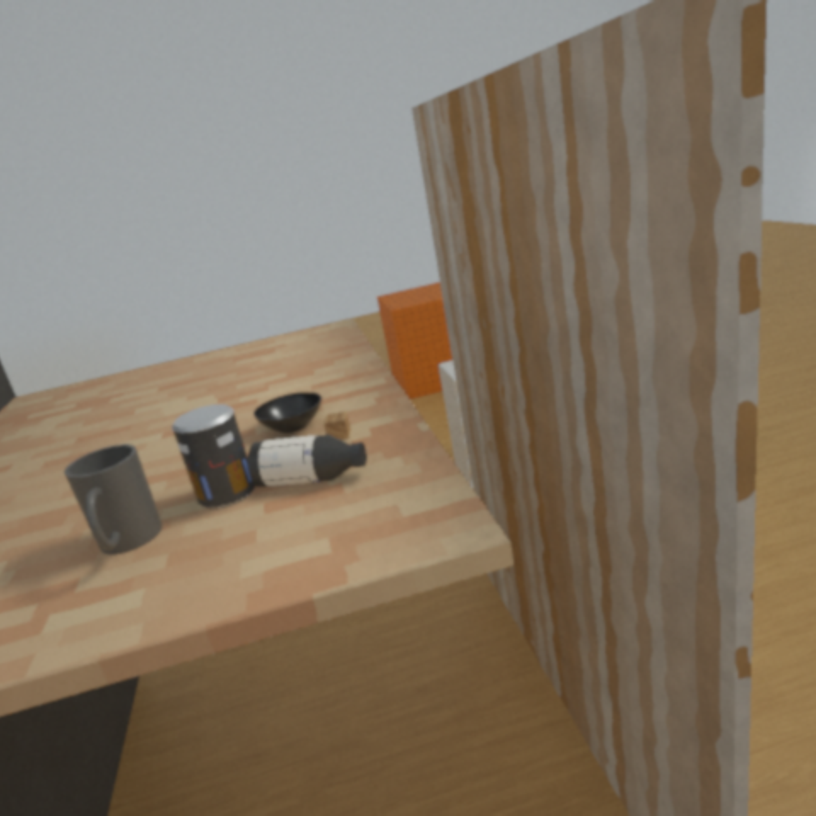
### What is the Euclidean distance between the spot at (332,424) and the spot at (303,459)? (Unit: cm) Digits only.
13.4

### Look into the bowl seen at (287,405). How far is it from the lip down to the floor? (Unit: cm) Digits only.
2.8

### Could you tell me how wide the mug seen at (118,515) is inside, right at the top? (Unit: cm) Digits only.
6.9

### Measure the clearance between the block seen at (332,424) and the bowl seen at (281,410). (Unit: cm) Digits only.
2.9

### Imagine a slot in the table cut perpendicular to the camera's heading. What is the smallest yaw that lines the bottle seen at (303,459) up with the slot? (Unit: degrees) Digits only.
8

